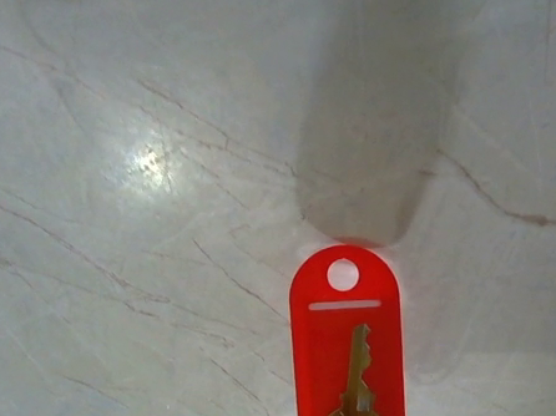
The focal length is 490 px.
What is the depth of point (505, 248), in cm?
9.5
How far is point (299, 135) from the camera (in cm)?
8.7
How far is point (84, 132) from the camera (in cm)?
9.1
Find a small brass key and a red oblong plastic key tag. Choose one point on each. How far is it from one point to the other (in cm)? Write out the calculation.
Small brass key: at (357, 373), depth ~ 10.5 cm
Red oblong plastic key tag: at (348, 330), depth ~ 10.5 cm
Offset across the image ~ 0.9 cm
Depth offset = 10.5 - 10.5 = 0.0 cm
Distance = sqrt(offset across the image**2 + depth offset**2) = sqrt(0.9**2 + 0.0**2) = 0.9 cm
